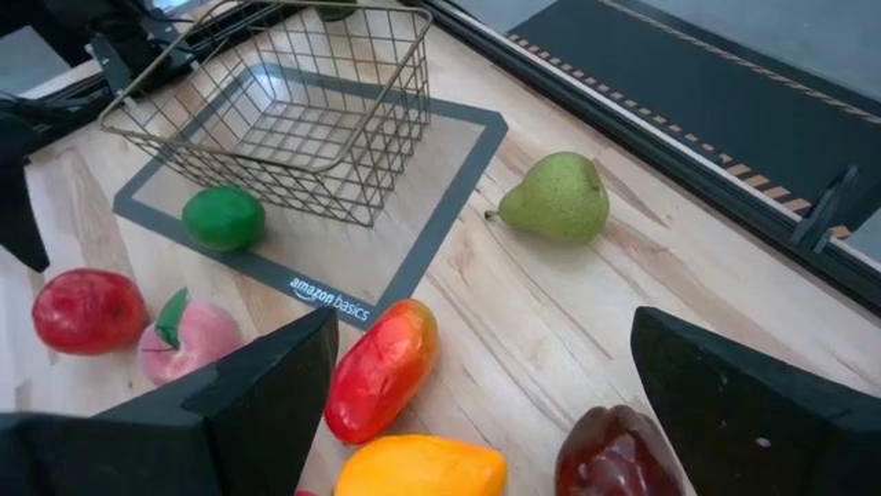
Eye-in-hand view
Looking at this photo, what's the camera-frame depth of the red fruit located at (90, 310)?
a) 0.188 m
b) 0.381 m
b)
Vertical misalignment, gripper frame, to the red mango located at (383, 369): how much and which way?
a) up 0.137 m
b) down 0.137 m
b)
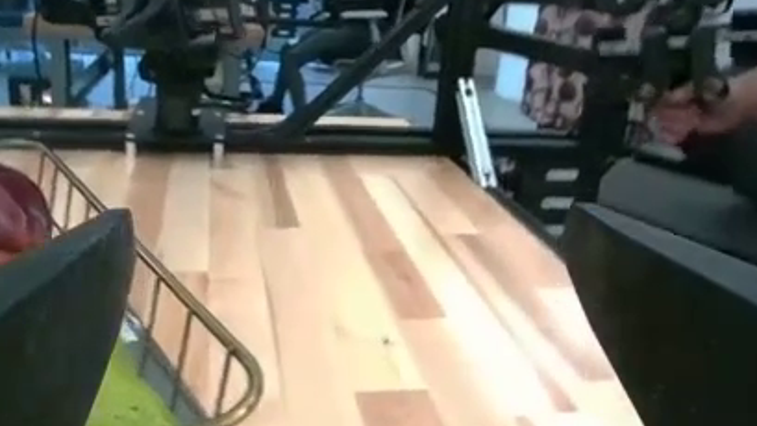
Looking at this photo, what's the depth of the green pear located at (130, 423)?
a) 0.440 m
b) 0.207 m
b)
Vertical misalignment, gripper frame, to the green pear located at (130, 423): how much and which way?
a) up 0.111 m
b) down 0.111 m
b)
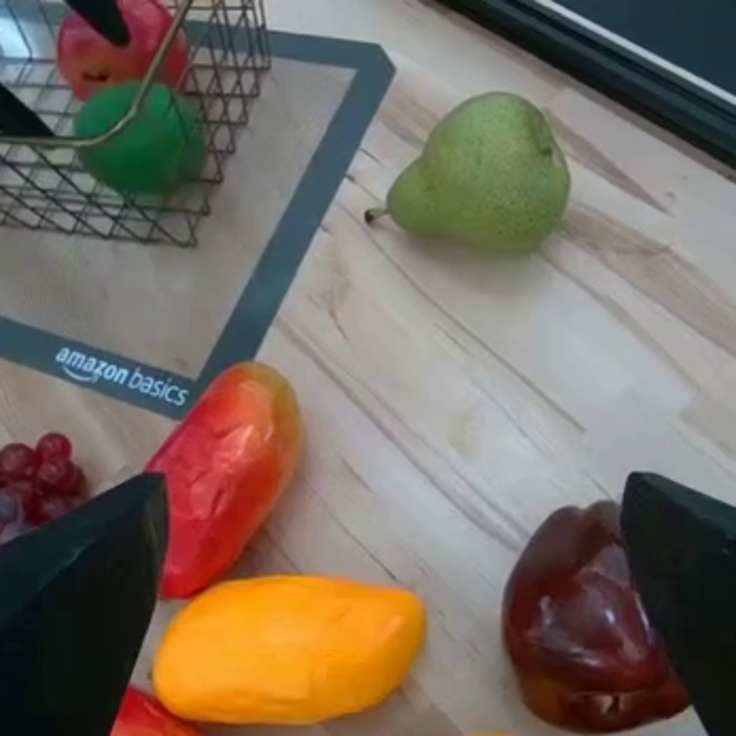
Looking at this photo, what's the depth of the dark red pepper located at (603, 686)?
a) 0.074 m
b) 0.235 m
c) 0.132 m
b)
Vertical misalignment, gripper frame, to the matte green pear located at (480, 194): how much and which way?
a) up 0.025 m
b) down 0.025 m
a)
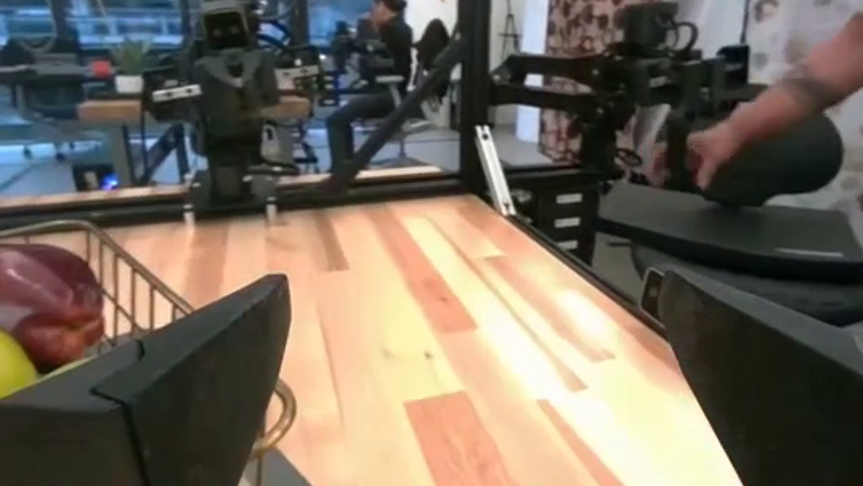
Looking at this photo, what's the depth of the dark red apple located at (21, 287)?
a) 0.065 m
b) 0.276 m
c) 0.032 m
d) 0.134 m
b)
